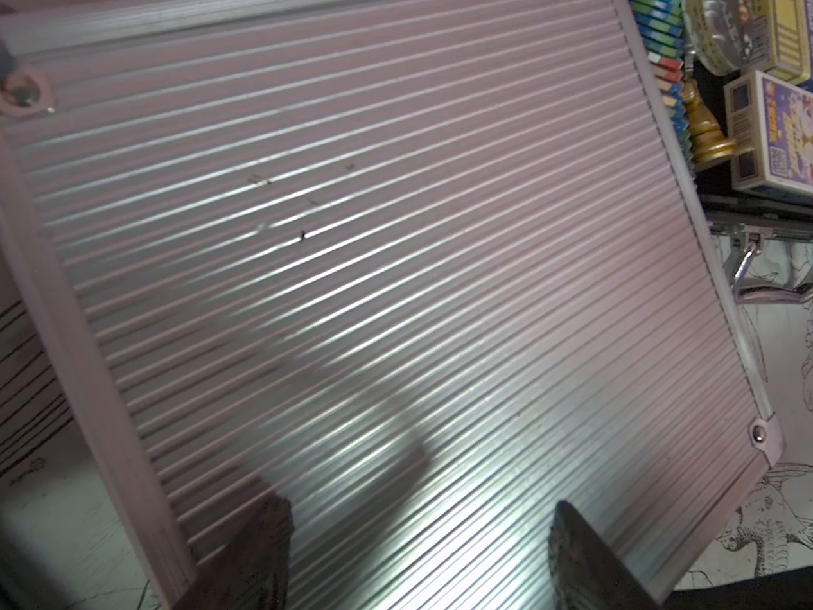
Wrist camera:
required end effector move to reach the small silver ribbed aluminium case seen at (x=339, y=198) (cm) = left 2, up 5, forward 5
